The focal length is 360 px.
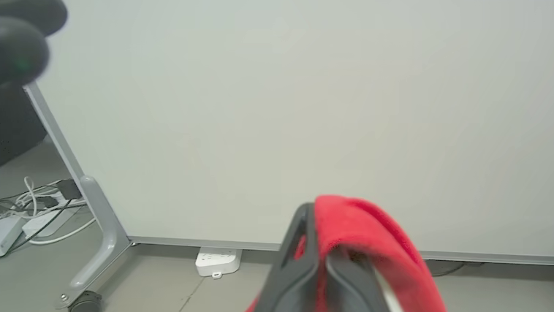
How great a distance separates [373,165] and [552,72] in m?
0.27

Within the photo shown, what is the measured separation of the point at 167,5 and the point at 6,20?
50.6 cm

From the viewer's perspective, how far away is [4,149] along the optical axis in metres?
1.76

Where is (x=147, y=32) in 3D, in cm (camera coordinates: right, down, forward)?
(-19.2, -18.4, 58.7)

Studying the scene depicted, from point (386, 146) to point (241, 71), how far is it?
0.804 ft

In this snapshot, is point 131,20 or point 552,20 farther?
point 131,20

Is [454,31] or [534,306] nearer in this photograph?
[454,31]

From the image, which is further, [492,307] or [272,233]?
[272,233]

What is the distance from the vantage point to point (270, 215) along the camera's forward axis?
0.68 metres

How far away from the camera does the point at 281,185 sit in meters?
0.64

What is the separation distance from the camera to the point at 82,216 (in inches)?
45.21

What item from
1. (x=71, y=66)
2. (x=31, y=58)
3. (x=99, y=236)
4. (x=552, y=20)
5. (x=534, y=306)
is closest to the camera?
(x=31, y=58)

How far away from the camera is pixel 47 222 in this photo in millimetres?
1114

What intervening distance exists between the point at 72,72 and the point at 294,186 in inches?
16.84

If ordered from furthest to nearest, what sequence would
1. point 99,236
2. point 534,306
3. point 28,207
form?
1. point 28,207
2. point 99,236
3. point 534,306

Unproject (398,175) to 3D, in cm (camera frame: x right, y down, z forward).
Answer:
(19.3, 3.0, 55.2)

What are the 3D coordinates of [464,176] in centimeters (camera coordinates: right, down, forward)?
(28.6, 2.9, 51.6)

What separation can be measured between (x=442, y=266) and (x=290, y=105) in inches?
16.99

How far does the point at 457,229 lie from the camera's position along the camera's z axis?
562 millimetres

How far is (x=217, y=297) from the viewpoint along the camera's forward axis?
72.8 cm

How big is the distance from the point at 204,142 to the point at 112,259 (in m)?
0.38

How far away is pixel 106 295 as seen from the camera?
0.80 meters

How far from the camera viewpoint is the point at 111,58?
0.63m
